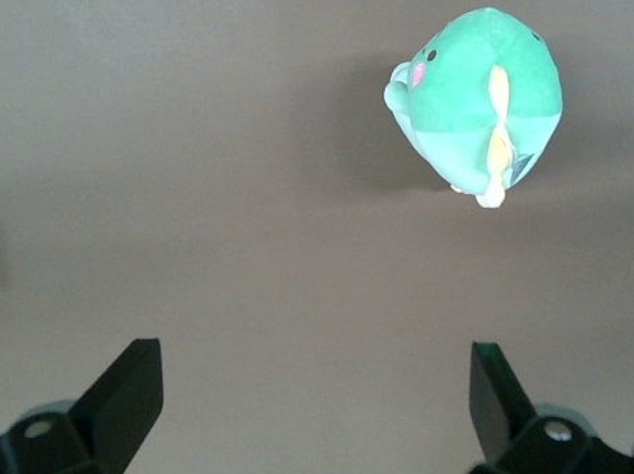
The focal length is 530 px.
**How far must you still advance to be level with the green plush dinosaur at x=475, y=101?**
17.5 cm

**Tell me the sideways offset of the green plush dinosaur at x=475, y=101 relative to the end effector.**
Right by 8.7 cm

